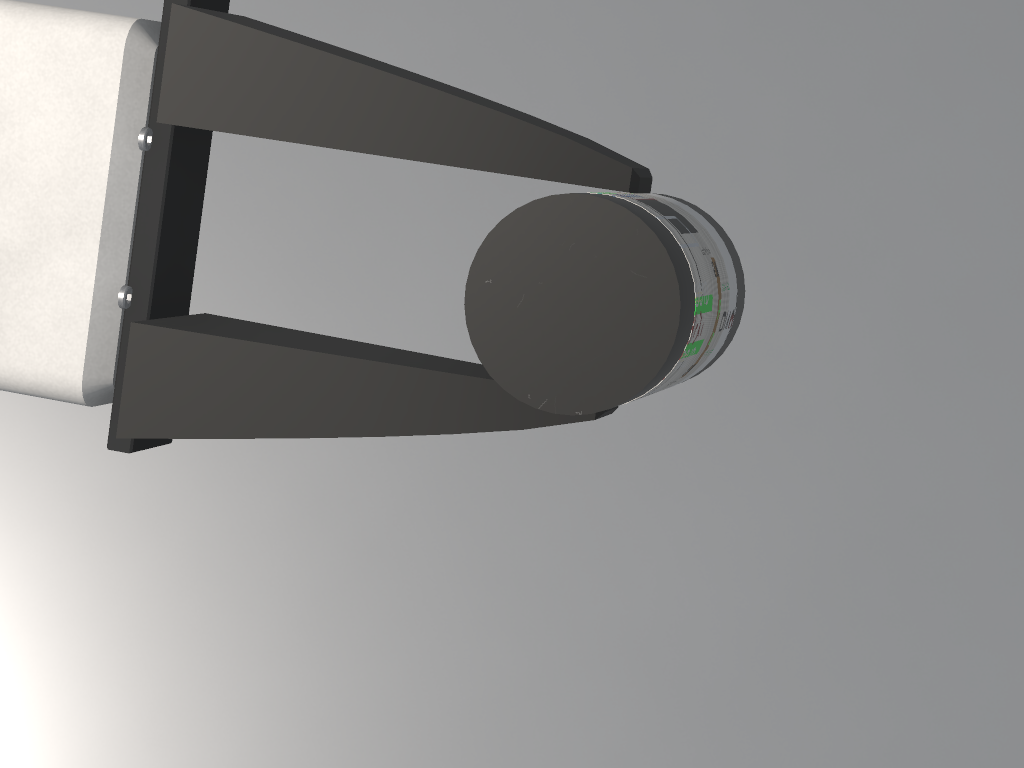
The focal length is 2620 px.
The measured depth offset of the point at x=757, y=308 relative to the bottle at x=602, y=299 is 23.4 cm.
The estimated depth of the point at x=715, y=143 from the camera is 74.4 cm.
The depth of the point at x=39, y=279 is 56.1 cm.
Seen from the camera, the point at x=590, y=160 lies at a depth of 53.6 cm.
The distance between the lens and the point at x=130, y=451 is 56.5 cm.
